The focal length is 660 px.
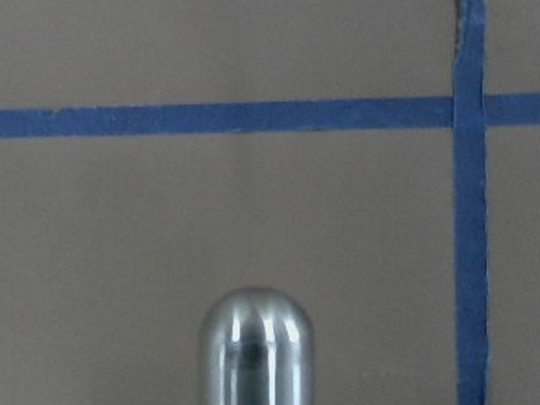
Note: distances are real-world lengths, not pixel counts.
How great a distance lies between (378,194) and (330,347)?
0.167ft

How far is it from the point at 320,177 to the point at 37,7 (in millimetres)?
110

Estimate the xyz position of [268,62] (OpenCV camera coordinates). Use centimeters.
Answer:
(-0.1, -4.5, 21.1)

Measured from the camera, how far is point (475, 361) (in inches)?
8.20

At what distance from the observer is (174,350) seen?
0.211 metres

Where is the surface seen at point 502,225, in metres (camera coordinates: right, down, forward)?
(0.071, 0.007, 0.208)

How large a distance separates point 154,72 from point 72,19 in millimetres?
33

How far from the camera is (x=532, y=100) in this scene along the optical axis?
209 millimetres

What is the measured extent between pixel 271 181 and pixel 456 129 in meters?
0.059

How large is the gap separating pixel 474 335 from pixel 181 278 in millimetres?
93

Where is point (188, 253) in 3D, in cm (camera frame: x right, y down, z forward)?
(-2.7, 1.7, 21.1)

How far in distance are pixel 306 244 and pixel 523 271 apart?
0.066m

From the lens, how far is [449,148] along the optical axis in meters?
0.209

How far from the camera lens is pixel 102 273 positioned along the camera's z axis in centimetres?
21.2

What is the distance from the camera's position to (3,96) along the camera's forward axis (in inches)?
8.42

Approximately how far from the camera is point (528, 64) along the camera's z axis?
0.209 metres

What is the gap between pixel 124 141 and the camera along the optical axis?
0.697 ft

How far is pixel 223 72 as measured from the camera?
212 mm
